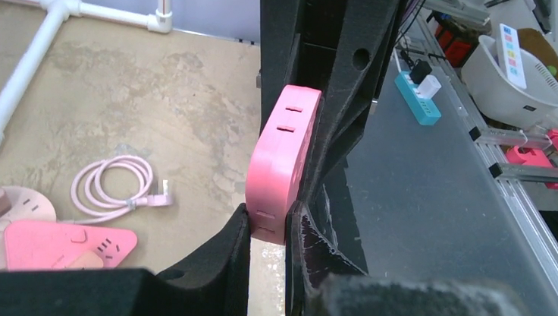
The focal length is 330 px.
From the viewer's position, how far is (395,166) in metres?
0.679

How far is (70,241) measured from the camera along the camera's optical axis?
15.36 inches

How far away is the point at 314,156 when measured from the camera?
0.149 m

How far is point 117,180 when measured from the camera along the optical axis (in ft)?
1.649

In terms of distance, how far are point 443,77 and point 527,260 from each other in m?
0.565

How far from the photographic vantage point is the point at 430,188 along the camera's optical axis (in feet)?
2.202

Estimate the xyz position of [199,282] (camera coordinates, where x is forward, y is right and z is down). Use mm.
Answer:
(68, -16, 26)

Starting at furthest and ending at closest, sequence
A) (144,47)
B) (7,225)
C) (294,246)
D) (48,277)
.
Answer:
(144,47) > (7,225) > (294,246) > (48,277)

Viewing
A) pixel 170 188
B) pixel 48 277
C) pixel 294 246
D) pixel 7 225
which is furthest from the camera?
pixel 170 188

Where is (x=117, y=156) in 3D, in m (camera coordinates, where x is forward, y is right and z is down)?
(0.526, -0.257, -0.003)

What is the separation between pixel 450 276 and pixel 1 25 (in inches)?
36.69

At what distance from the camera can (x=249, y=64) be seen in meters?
0.749

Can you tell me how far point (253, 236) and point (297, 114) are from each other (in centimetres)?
5.5

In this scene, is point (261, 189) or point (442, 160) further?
point (442, 160)

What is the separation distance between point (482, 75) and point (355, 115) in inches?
47.40

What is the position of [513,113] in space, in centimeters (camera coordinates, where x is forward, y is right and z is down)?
(109.4, 82.1, -15.5)

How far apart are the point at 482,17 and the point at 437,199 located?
3.484ft

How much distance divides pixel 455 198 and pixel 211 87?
0.561 meters

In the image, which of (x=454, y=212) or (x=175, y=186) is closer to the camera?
(x=175, y=186)

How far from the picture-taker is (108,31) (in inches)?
26.90

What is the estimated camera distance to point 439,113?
0.788 meters

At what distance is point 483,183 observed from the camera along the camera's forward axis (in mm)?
727

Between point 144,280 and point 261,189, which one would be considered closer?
point 144,280
